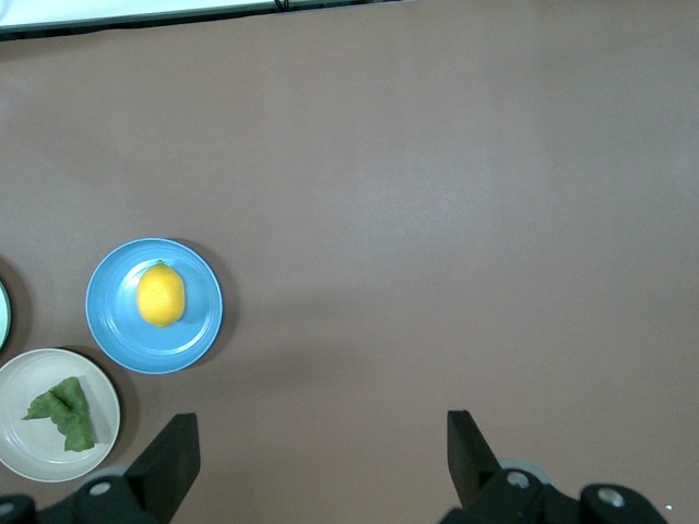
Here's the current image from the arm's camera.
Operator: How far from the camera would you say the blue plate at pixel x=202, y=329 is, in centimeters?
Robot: About 62.2 cm
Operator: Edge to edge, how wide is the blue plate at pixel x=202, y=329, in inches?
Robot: About 7.7 in
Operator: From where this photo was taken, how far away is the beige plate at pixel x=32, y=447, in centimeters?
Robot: About 62.3 cm
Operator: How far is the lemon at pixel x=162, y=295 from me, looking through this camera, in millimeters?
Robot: About 568 mm
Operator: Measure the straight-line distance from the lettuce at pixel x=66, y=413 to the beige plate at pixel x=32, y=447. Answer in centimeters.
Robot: About 8.1 cm
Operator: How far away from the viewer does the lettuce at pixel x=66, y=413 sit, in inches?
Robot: About 24.0 in
